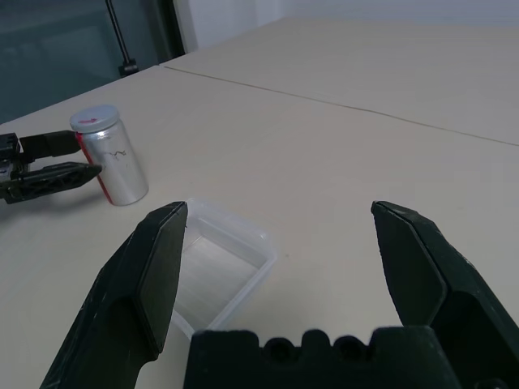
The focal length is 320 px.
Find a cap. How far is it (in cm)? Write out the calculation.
Location: (98, 117)
Edge pixels: (70, 125), (117, 112)
Span in pixels = sqrt((117 - 70)^2 + (125 - 112)^2) = 49 px
Actual span: about 5.0 cm
Depth = focal length * actual span / span in pixels = 320 * 5.0 / 49 = 32.7 cm
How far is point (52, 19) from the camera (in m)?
1.21
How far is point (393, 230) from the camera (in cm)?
10.6
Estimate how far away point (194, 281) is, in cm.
30.0
